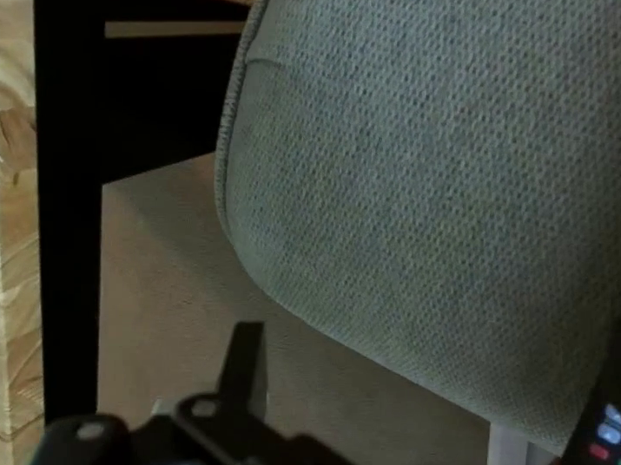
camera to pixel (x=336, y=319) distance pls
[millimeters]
314 mm.
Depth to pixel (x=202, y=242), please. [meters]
About 1.276 m.
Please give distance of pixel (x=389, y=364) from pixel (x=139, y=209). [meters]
I get 1.094 m.
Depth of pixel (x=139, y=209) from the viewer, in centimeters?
Looks like 133.6 cm.
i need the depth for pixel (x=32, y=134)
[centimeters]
Around 36.6 cm.
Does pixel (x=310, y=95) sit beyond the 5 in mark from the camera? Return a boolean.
true
